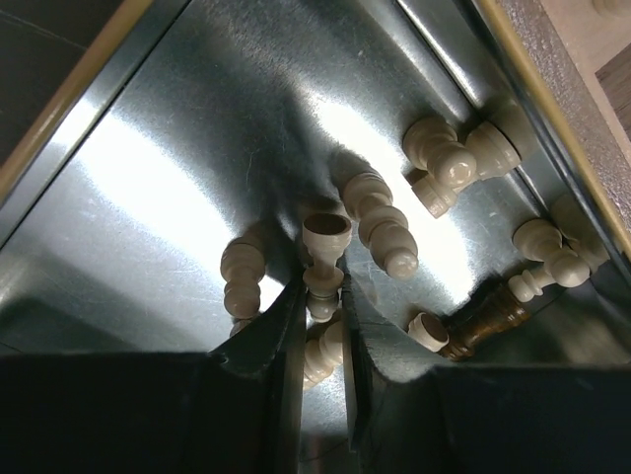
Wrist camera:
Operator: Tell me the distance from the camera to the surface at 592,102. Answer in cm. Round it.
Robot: 10
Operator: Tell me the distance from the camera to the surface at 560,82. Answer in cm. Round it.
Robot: 10
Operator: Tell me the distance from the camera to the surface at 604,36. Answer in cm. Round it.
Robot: 10
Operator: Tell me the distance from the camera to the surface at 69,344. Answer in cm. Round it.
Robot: 15
